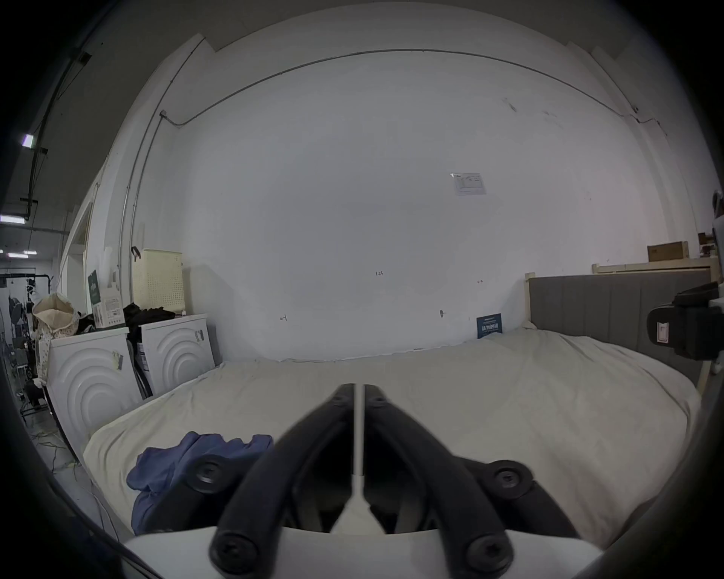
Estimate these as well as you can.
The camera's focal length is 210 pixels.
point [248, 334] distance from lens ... 1340 mm
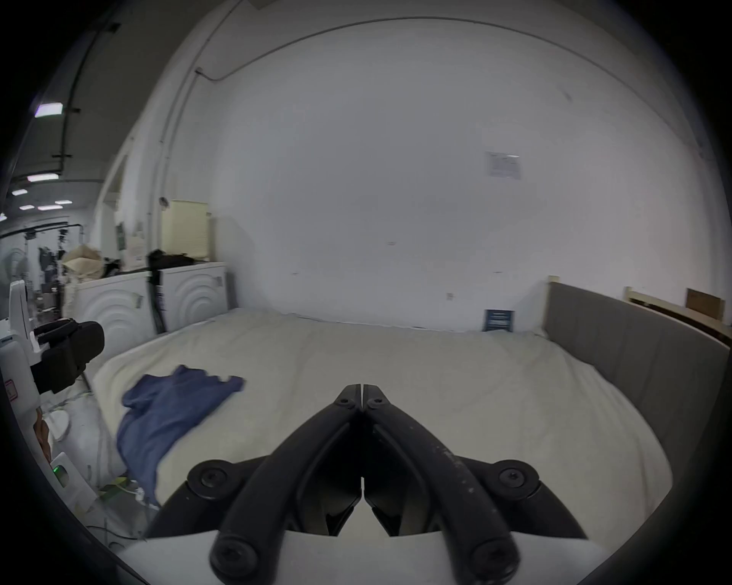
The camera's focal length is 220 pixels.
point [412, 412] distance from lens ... 485 mm
